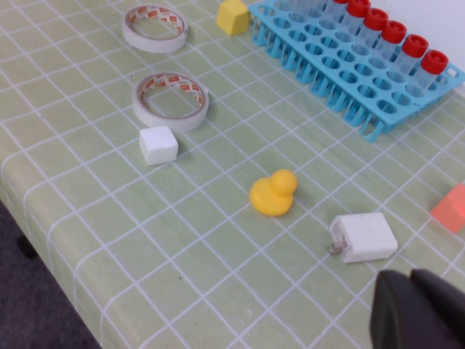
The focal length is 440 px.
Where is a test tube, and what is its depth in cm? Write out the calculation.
Position in the image: (415, 45)
Edges: (399, 53), (415, 63)
Size in the image = √((415 - 399)² + (63 - 53)²) = 19 px
Physical size ≈ 2.6 cm
Depth = focal length × physical size / size in the image = 440 × 2.6 / 19 = 60.2 cm
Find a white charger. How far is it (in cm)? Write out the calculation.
Position in the image: (362, 236)
Edges: (333, 240), (392, 233)
Size in the image = √((392 - 333)² + (240 - 233)²) = 59 px
Physical size ≈ 6.0 cm
Depth = focal length × physical size / size in the image = 440 × 6.0 / 59 = 44.7 cm
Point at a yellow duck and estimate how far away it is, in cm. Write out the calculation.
Position in the image: (272, 193)
Edges: (252, 205), (296, 185)
Size in the image = √((296 - 252)² + (205 - 185)²) = 48 px
Physical size ≈ 5.2 cm
Depth = focal length × physical size / size in the image = 440 × 5.2 / 48 = 47.7 cm
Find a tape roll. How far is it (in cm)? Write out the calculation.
Position in the image: (147, 43)
Edges: (122, 29), (187, 29)
Size in the image = 187 - 122 = 65 px
Physical size ≈ 9.1 cm
Depth = focal length × physical size / size in the image = 440 × 9.1 / 65 = 61.6 cm
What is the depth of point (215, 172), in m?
0.500
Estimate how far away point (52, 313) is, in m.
1.083
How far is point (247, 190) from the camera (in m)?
0.493
